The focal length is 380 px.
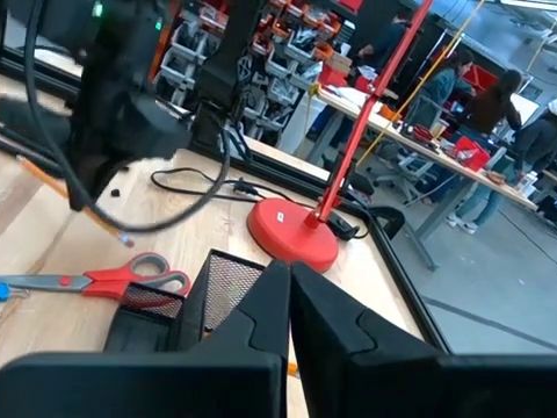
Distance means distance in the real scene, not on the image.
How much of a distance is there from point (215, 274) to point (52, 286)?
0.490ft

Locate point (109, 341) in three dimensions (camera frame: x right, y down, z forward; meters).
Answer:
(-0.142, 0.112, 0.303)

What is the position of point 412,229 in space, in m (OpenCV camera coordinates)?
(1.105, 0.169, 3.192)

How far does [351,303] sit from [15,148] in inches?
19.31

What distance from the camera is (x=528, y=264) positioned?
13.731 ft

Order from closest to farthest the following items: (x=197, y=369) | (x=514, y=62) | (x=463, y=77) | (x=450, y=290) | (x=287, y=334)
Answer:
(x=197, y=369) → (x=287, y=334) → (x=450, y=290) → (x=463, y=77) → (x=514, y=62)

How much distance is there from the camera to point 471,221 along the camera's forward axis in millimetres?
3700

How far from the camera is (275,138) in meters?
2.327

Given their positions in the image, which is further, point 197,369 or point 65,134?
point 65,134

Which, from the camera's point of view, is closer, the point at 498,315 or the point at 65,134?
the point at 65,134

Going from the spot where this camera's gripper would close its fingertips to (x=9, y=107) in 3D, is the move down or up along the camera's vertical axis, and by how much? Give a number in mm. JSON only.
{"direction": "up", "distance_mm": 96}

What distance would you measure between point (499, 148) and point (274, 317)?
11.221ft

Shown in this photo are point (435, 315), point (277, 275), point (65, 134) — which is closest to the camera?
point (277, 275)

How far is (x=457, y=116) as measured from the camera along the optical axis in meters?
3.175

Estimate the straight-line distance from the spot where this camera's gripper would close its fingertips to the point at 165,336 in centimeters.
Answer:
26.8

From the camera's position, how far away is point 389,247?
0.702 meters

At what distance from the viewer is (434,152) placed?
2.482m

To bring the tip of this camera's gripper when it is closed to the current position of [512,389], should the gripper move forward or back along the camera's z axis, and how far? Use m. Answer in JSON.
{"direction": "back", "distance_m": 0.073}

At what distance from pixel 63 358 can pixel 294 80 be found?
2.179 meters

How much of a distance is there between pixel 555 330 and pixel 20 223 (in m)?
3.746

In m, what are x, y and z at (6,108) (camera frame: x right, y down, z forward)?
(-0.207, -0.076, 0.267)

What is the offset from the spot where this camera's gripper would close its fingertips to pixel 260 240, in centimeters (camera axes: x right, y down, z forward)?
(-2.8, 2.6, 41.8)

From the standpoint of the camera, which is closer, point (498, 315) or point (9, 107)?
point (9, 107)

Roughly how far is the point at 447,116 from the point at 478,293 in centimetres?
143.6

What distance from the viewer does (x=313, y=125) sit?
2835 millimetres

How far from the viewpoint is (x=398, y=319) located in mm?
555

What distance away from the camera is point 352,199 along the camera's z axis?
792mm
